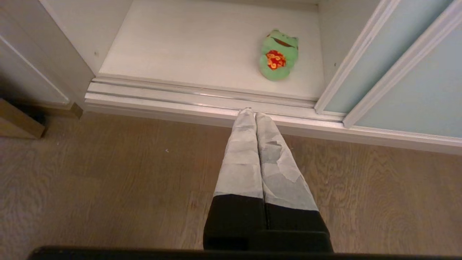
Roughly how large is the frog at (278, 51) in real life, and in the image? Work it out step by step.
Real span: about 15.9 cm
Edges: (268, 78), (286, 34)
Apparent span = sqrt((286 - 268)^2 + (78 - 34)^2) = 48 px
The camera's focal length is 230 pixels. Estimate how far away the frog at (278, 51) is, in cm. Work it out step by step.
Distance = focal length * real span / apparent span = 230 * 15.9 / 48 = 76.2 cm
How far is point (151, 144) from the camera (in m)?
0.749
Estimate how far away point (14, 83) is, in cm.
65.2
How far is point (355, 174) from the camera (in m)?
0.732
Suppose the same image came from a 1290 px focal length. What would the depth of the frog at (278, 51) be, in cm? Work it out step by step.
Distance = focal length * real span / apparent span = 1290 * 15.9 / 48 = 427.3 cm
